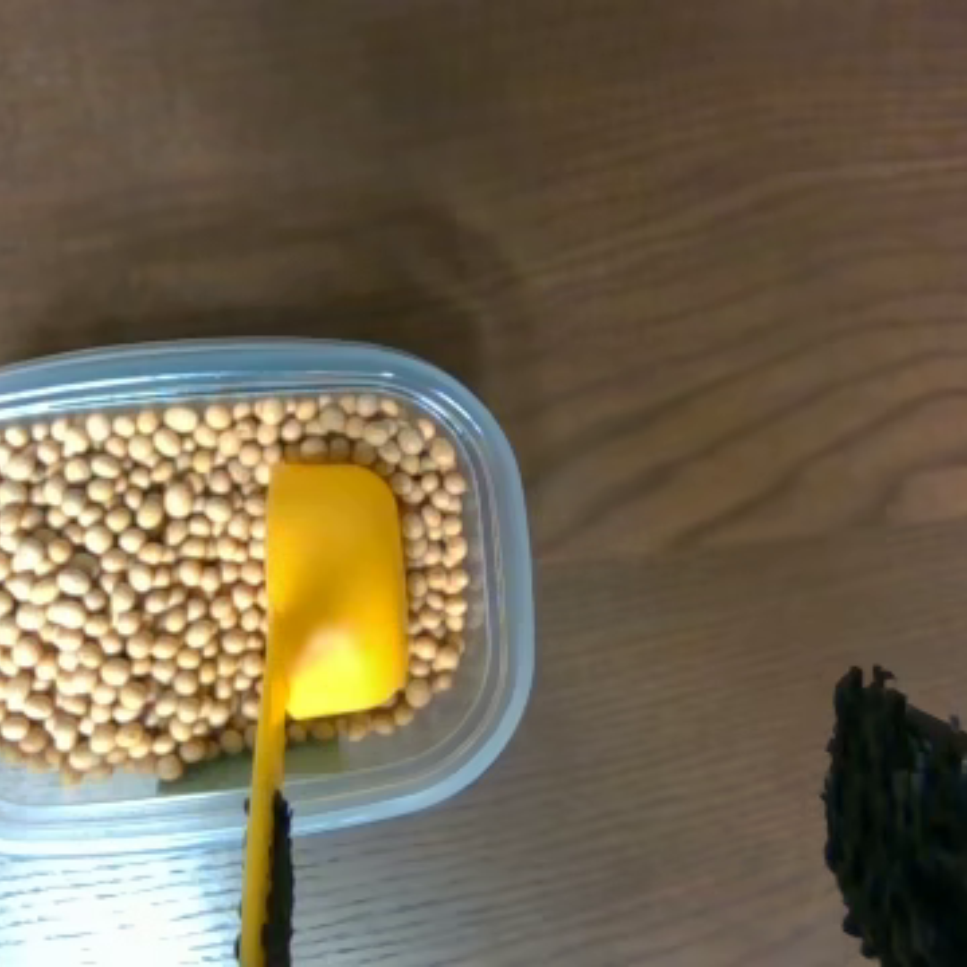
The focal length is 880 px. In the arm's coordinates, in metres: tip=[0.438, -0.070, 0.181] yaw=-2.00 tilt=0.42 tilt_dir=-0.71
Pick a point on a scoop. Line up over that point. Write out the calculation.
Scoop: at (331, 546)
Going straight down, the gripper lands at: (304, 615)
Gap right in the image ≈ 0.006 m
Gap up in the image ≈ 0.016 m
Image right, in the arm's axes = (cos(yaw), sin(yaw)) = (cos(-2.00), sin(-2.00)) = (-0.416, -0.909)
Image up, in the arm's axes = (-sin(yaw), cos(yaw)) = (0.909, -0.416)
Move = gap right · image right + gap up · image up = 0.006 · (-0.416, -0.909) + 0.016 · (0.909, -0.416) = (0.012, -0.012) m
New position = tip + move = (0.438, -0.070) + (0.012, -0.012) = (0.450, -0.082) m
Distance to move = √(0.012² + (-0.012)²) = 0.017 m
Already lined up (within 0.02 m)? 0.017 < 0.02, so yes
